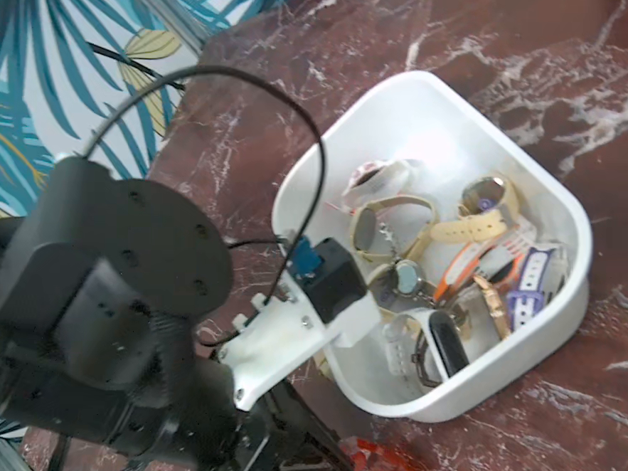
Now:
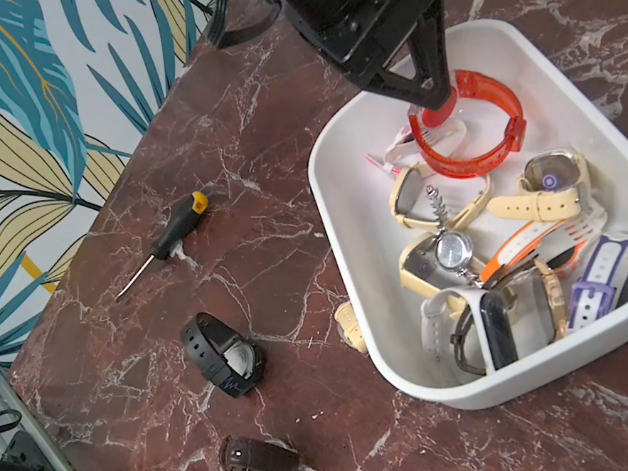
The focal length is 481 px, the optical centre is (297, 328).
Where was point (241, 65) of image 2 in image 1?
[213, 133]
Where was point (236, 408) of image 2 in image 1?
hidden
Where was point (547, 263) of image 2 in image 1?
[489, 278]
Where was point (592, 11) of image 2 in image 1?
[510, 49]
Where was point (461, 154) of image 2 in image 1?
[408, 190]
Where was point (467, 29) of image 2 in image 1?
[398, 83]
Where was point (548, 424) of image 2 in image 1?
[509, 426]
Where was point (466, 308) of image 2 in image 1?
[420, 327]
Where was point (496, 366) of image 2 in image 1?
[449, 375]
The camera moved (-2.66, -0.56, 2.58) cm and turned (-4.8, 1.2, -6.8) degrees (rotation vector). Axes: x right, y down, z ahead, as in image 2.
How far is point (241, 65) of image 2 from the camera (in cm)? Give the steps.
In image 1: (213, 133)
Lens distortion: small, but non-square pixels can throw off triangulation
Depth by eye ≈ 63.5 cm
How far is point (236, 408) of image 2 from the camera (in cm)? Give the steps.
In image 1: hidden, so can't triangulate
Depth by eye ≈ 41.5 cm
